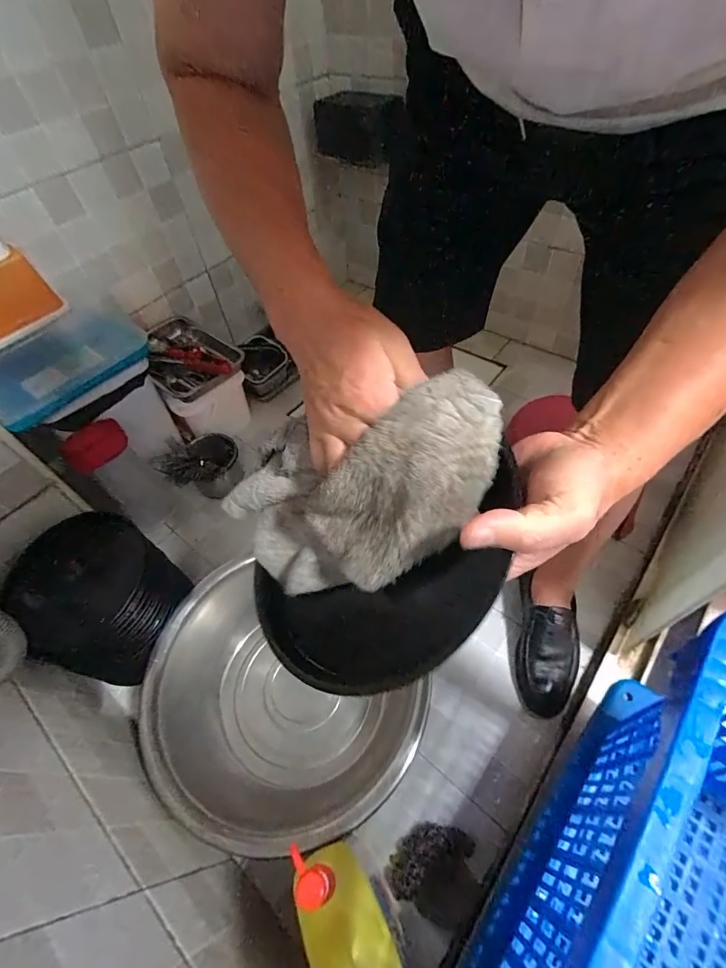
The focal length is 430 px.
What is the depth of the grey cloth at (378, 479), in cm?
33.2
